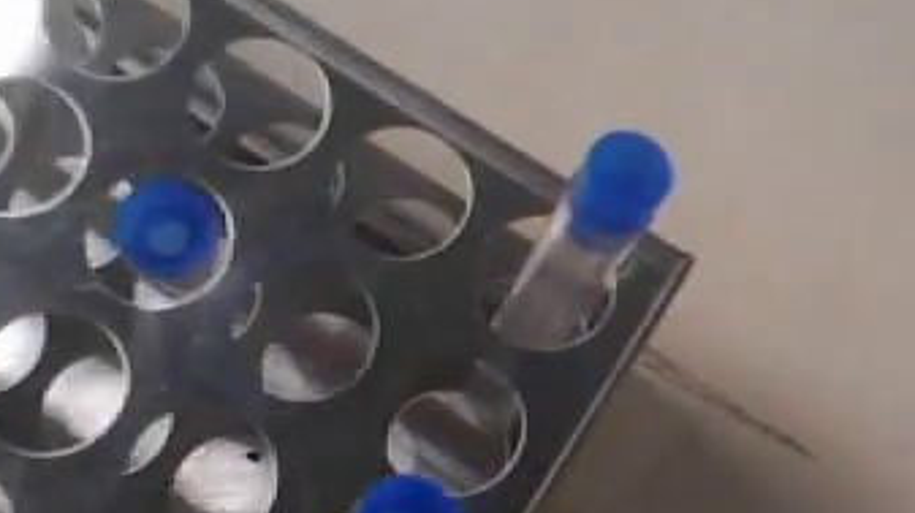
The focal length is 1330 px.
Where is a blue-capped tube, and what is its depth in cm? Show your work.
Location: (557, 297)
Opposite edges: (549, 223), (620, 263)
Size in pixels = √((620 − 549)² + (263 − 223)²) = 81 px
Actual size ≈ 1.1 cm
Depth = focal length × actual size ÷ size in pixels = 1330 × 1.1 ÷ 81 = 18.1 cm
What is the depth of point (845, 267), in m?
0.297
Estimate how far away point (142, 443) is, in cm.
19.2
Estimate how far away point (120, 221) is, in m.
0.164
